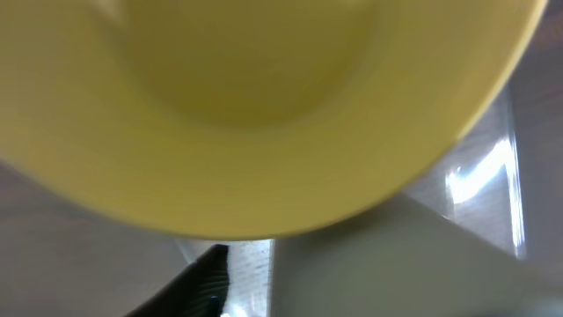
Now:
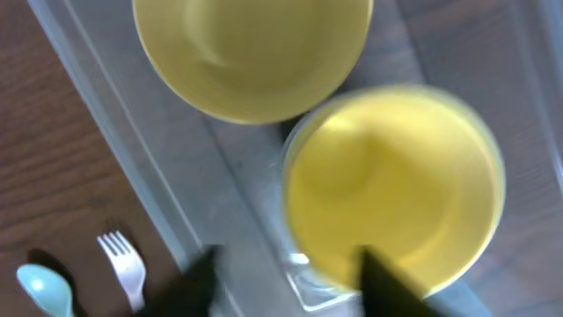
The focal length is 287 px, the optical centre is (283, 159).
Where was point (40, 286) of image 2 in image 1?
out of view
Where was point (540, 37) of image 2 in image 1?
out of view
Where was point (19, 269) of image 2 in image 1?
out of view
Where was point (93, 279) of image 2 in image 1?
out of view
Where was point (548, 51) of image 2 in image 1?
out of view
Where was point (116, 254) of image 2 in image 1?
out of view
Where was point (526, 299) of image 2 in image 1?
out of view
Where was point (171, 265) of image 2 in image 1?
out of view
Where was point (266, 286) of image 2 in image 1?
out of view
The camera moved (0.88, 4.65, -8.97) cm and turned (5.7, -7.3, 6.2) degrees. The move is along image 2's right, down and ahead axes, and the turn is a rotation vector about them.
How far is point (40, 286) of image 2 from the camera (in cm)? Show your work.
Match in image 1: out of view, so can't triangulate
Estimated depth: about 24.1 cm
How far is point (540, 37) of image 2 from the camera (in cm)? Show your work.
Match in image 1: out of view, so can't triangulate
Estimated depth: about 20.2 cm
